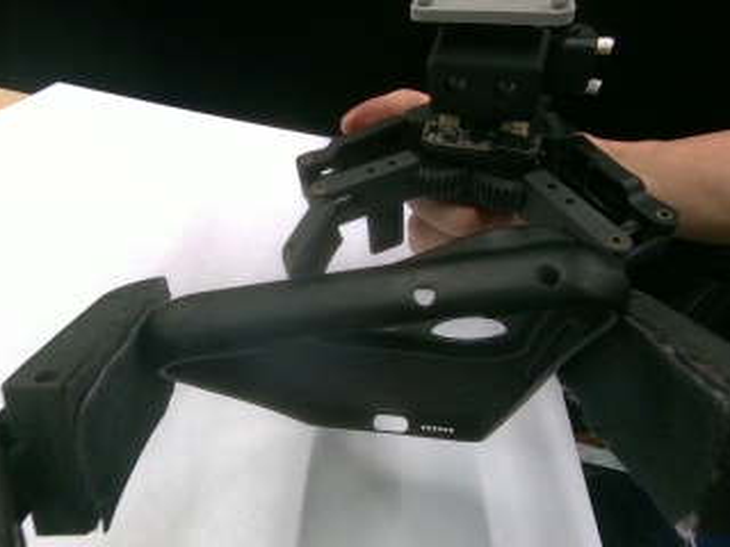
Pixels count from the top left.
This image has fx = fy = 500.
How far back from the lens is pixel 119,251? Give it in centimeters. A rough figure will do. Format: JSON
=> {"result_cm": 32}
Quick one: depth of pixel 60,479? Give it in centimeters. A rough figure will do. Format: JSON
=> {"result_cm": 6}
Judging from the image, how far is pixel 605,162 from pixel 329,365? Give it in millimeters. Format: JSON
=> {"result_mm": 153}
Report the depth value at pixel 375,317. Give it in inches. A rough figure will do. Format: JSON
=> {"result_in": 3}
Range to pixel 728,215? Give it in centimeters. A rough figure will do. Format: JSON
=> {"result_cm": 38}
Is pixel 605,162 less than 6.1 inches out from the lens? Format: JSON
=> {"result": false}
